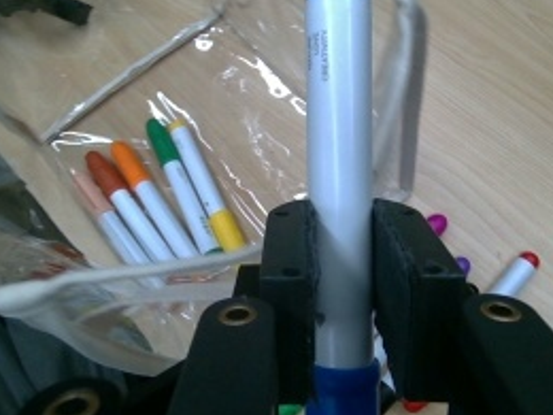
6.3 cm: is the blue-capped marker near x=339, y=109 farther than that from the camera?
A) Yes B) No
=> A)
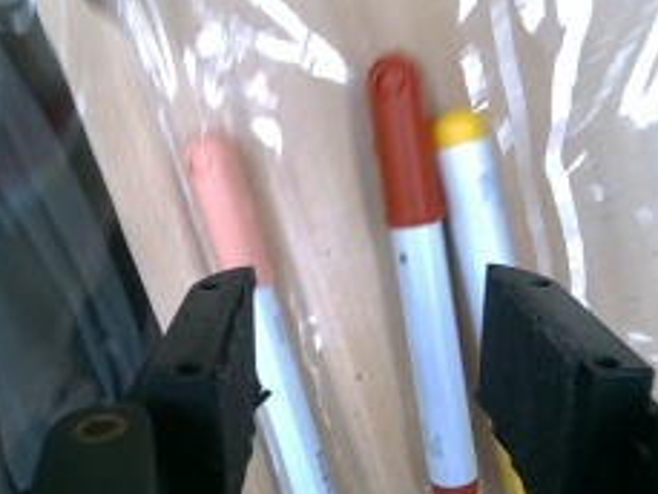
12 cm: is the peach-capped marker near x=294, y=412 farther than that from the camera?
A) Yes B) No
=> A)
